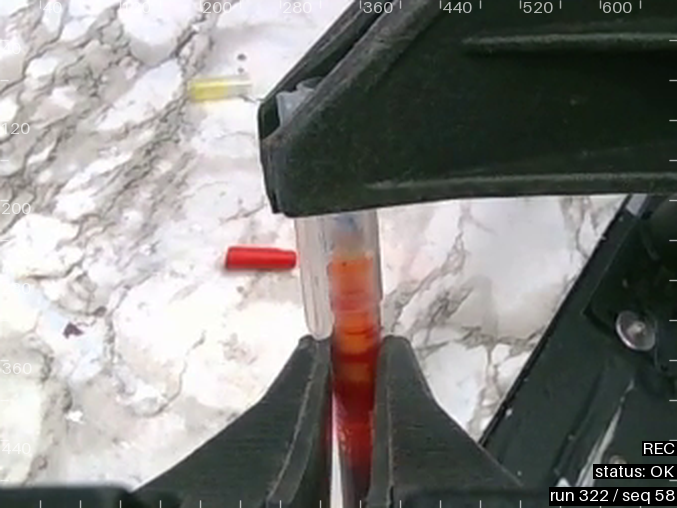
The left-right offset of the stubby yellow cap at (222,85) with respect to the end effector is 4 in to the left.
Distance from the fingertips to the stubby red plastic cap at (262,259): 12 in.
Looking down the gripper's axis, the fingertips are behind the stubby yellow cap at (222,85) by 13 in.
